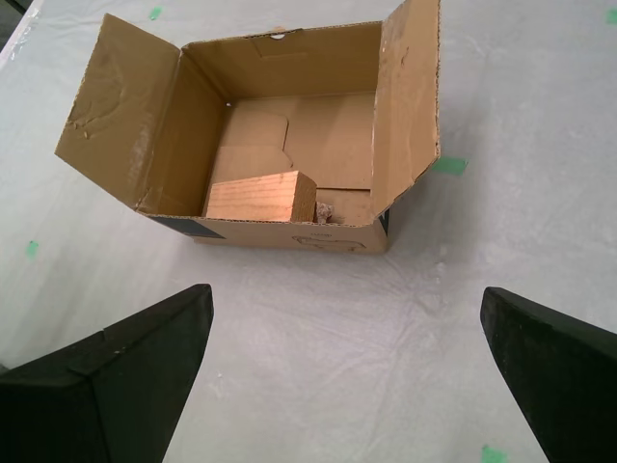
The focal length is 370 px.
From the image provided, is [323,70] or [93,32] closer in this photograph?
[323,70]

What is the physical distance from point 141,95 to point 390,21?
0.245m

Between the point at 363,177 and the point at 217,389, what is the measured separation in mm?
267

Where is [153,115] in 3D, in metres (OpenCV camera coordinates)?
(-0.163, -0.119, 0.375)

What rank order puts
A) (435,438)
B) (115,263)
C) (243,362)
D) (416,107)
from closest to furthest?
(416,107)
(435,438)
(243,362)
(115,263)

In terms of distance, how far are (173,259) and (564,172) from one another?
0.423 meters

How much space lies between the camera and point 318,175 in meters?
0.417

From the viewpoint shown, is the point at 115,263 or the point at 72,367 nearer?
the point at 72,367

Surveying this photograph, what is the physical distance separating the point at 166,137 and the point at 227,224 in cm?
13.3

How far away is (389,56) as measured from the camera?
1.003 ft

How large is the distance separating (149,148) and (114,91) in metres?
0.059

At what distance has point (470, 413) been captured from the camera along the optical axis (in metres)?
0.312

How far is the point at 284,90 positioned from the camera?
45.0 centimetres

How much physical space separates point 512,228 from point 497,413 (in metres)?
0.162

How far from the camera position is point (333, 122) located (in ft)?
1.417

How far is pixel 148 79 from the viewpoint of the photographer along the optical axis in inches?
14.61

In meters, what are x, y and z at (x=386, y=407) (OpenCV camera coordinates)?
(0.064, 0.155, 0.331)

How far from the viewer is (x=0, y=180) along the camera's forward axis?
571 millimetres

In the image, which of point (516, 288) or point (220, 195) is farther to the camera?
point (220, 195)

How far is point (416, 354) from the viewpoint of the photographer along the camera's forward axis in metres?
0.337

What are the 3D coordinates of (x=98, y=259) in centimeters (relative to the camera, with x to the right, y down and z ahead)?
(-27.6, 3.4, 47.3)

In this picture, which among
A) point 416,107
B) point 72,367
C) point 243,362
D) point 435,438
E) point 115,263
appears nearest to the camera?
point 72,367

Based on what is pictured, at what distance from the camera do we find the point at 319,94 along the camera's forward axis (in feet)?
1.465
